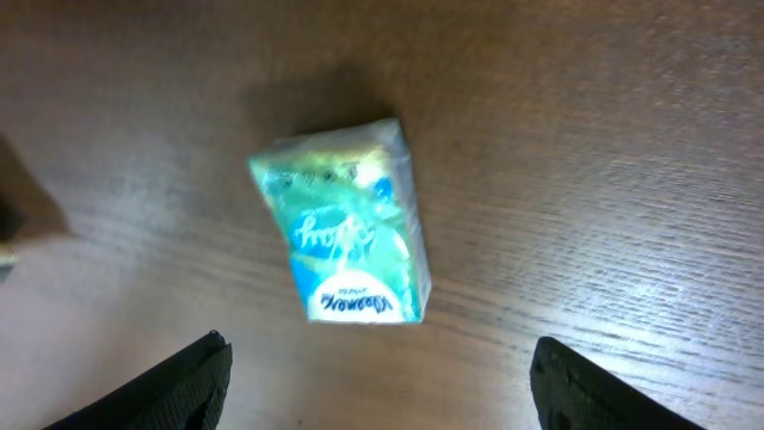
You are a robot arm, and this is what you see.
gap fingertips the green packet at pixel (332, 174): 59 millimetres
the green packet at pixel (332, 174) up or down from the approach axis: up
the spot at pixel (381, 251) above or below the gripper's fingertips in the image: above
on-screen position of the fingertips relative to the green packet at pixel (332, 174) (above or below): below
